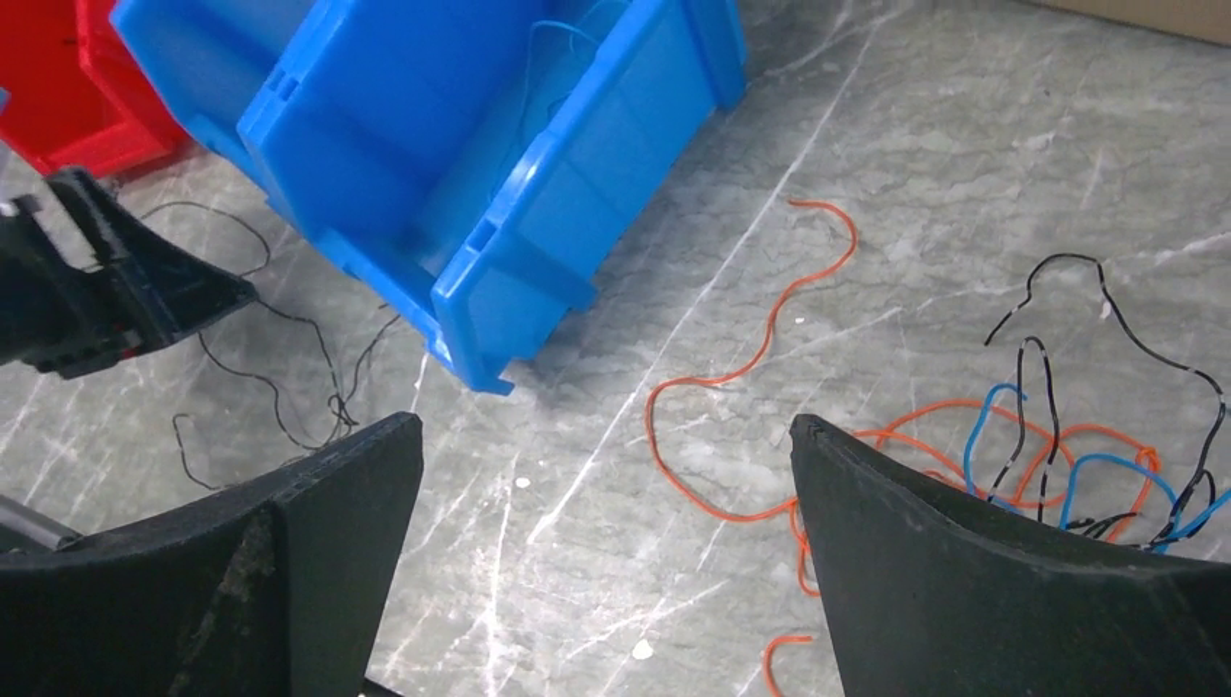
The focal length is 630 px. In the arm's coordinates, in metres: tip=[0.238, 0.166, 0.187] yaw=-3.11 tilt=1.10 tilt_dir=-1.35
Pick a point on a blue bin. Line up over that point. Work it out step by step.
Blue bin: at (459, 134)
Spot straight below the gripper: (741, 450)
Offset right in the image ≈ -0.161 m
Offset up in the image ≈ 0.191 m
Image right, in the arm's axes = (cos(yaw), sin(yaw)) = (cos(-3.11), sin(-3.11)) = (-1.000, -0.032)
Image up, in the arm's axes = (-sin(yaw), cos(yaw)) = (0.032, -1.000)
Move = offset right · image right + offset up · image up = -0.161 · (-1.000, -0.032) + 0.191 · (0.032, -1.000) = (0.167, -0.186) m
Goal = tip + move = (0.238, 0.166) + (0.167, -0.186) = (0.405, -0.020) m
Length of the move = √(0.167² + (-0.186)²) = 0.250 m
Lined up before the move (within 0.02 m)? 0.250 ≥ 0.02, so no
